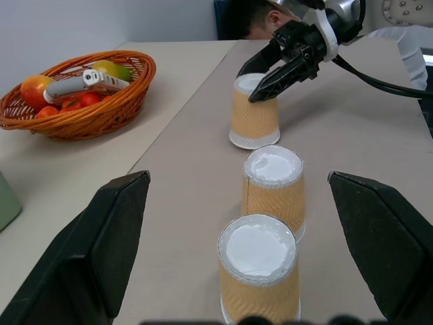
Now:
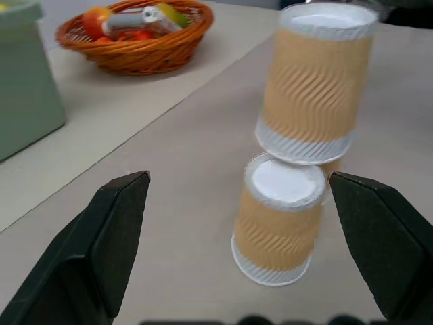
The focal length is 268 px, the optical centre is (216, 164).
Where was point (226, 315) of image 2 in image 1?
out of view
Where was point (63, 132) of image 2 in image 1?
[21, 220]
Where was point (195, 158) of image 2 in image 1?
[167, 220]
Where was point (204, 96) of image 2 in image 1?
[163, 147]
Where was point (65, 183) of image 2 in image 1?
hidden
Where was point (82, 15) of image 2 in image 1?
[19, 88]
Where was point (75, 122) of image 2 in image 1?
[32, 205]
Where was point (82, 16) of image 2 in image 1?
[19, 88]
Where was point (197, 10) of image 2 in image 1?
[138, 59]
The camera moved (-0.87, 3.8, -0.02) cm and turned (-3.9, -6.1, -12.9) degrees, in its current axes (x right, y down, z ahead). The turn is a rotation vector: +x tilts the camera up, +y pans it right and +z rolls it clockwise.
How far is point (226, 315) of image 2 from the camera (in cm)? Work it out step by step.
Match in image 1: out of view, so can't triangulate
Depth: about 18.5 cm
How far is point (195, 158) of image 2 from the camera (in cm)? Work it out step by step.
Match in image 1: (167, 220)
Lens distortion: small
With the camera's turn undone = (167, 220) rotated by (3.9, 6.1, 12.9) degrees = (187, 192)
Parallax in y = 192 - 158 = 34 px
Pixels from centre = 192 - 164 = 28 px
Depth = (focal length * move down - pixels from centre * move ahead) / parallax = (268 * 3.8 - 28 * (-0.02)) / 34 = (1018.4 - (-0.56)) / 34 = 1018.96 / 34 = 30.0 cm
